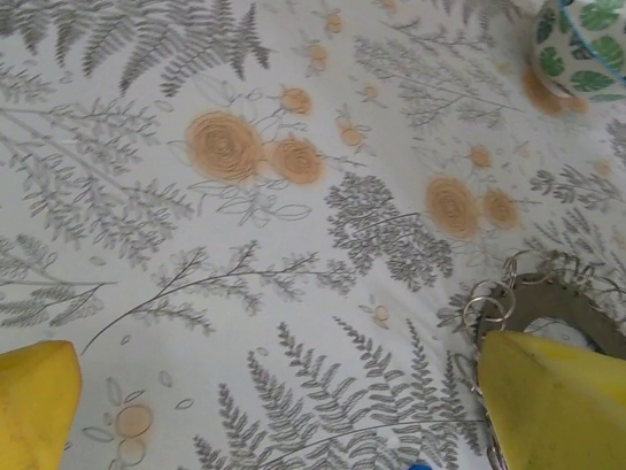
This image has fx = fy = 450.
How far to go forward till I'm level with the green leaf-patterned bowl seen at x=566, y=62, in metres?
0.275

